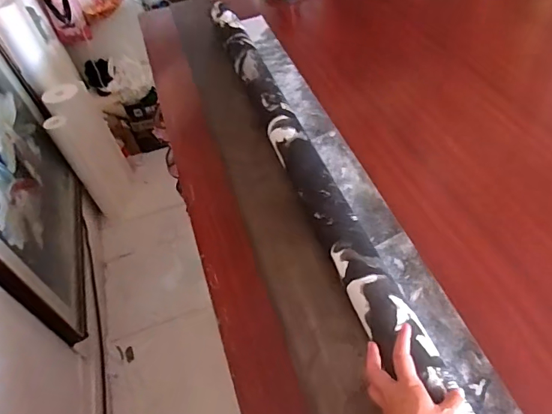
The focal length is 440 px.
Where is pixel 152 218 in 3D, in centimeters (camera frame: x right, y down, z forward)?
(-59.6, 6.4, 228.5)

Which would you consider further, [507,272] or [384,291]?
[507,272]

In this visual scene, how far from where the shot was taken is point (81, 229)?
192.2 cm

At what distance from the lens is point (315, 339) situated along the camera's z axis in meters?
0.644

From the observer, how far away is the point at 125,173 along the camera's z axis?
2.217 metres

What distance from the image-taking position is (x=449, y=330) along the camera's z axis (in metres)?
0.605

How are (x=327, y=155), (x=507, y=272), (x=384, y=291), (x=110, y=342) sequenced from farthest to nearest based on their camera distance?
(x=110, y=342) > (x=327, y=155) > (x=507, y=272) > (x=384, y=291)

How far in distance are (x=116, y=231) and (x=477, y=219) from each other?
1754 millimetres

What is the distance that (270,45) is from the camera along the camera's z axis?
4.320 feet

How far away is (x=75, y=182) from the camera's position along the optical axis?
2.009 metres

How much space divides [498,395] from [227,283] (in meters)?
0.444

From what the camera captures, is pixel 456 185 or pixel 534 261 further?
pixel 456 185

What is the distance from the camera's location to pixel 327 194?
75.9cm

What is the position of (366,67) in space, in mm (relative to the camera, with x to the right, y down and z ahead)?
(259, -388, 1246)

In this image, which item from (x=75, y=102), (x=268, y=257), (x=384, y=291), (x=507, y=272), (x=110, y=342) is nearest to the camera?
(x=384, y=291)

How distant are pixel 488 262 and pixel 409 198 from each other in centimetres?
19.5

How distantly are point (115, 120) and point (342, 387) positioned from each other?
6.813 feet

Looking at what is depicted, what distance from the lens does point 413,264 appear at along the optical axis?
69.3 centimetres

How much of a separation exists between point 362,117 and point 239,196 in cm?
37.3

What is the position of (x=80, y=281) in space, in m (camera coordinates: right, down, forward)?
(-0.717, 0.283, 1.741)

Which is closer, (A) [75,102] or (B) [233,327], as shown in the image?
(B) [233,327]

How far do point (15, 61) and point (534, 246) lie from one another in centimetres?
184.5

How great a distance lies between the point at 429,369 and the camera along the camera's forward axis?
1.703 ft
